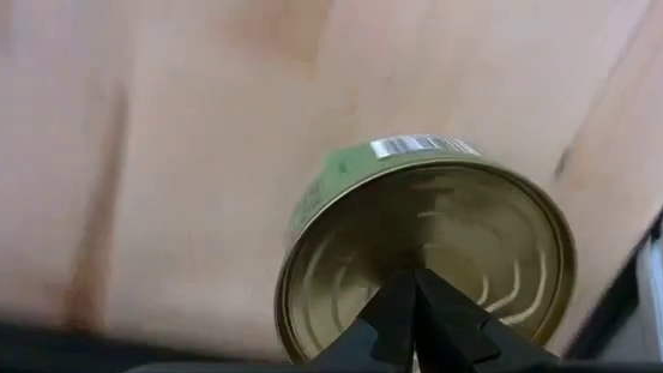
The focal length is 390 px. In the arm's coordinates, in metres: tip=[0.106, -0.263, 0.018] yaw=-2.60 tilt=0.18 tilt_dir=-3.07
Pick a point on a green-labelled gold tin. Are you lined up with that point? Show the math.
Green-labelled gold tin: at (428, 259)
Going straight down, the gripper lands at: (394, 236)
Offset right in the picture ≈ 0.004 m
Offset up in the picture ≈ 0.005 m (as if seen from straight overhead; perspective puts the point's pixel below the landing spot)
Picture right, in the arm's axes = (cos(yaw), sin(yaw)) = (cos(-2.60), sin(-2.60)) = (-0.857, -0.516)
Picture up, in the arm's axes = (-sin(yaw), cos(yaw)) = (0.516, -0.857)
Move = offset right × picture right + offset up × picture up = 0.004 × (-0.857, -0.516) + 0.005 × (0.516, -0.857) = (-0.001, -0.006) m
Target = tip + move = (0.106, -0.263) + (-0.001, -0.006) = (0.105, -0.269) m
Distance to move = √((-0.001)² + (-0.006)²) = 0.006 m
Lined up (within 0.02 m)? 0.006 < 0.02, so yes
